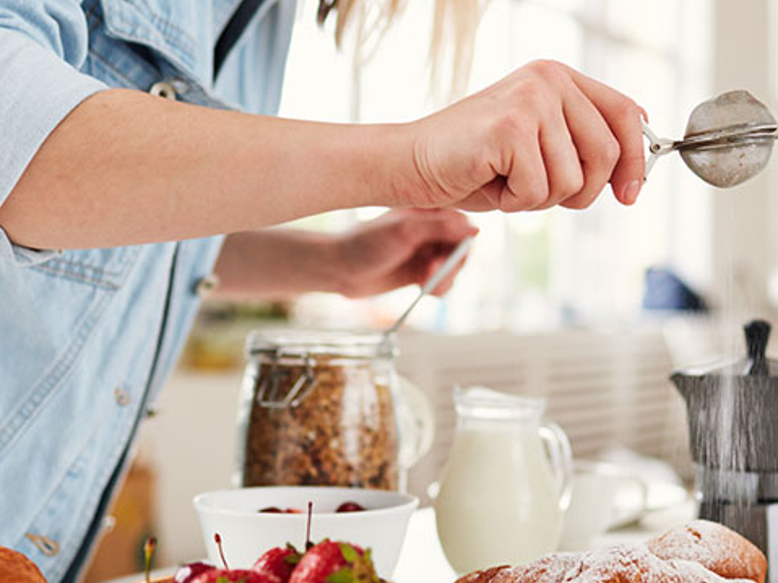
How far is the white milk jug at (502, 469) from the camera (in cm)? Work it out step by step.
Opposite edges: (486, 388), (486, 569)
Real size ≈ 16.5 cm
Size in the image = 569 − 388 = 181 px
Focal length ≈ 1160 px
Distance = focal length × real size ÷ size in the image = 1160 × 16.5 ÷ 181 = 105.7 cm
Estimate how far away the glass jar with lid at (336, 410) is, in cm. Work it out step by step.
Opposite edges: (239, 421), (434, 421)
Real size ≈ 18.2 cm
Size in the image = 434 − 239 = 195 px
Distance = focal length × real size ÷ size in the image = 1160 × 18.2 ÷ 195 = 108.3 cm
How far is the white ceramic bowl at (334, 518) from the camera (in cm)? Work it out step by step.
Opposite edges: (197, 517), (407, 533)
Real size ≈ 15.8 cm
Size in the image = √((407 − 197)² + (533 − 517)²) = 211 px
Distance = focal length × real size ÷ size in the image = 1160 × 15.8 ÷ 211 = 86.9 cm
